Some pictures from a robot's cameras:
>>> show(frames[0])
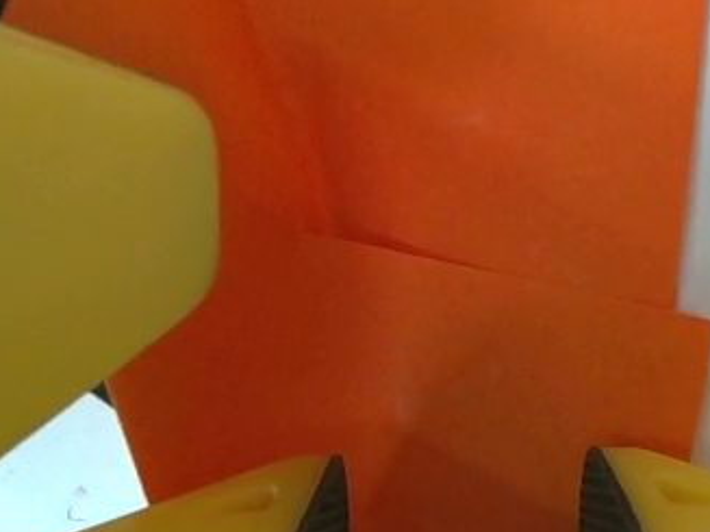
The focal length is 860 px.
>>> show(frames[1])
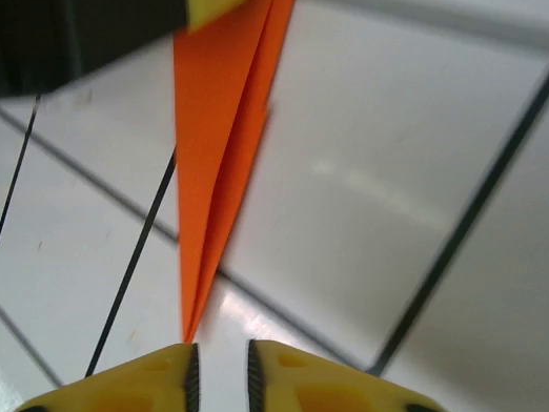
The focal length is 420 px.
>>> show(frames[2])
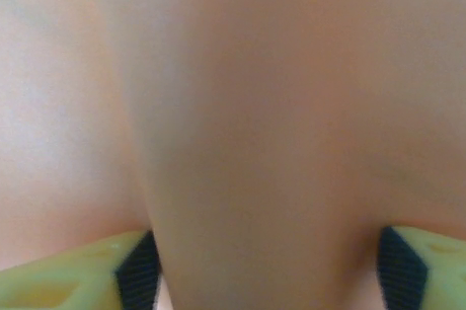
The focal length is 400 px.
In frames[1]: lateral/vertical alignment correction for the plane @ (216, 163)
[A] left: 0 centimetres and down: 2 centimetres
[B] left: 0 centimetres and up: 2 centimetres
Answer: [B]
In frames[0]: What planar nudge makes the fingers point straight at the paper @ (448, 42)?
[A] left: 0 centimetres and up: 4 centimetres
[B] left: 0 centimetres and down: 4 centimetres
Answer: [A]
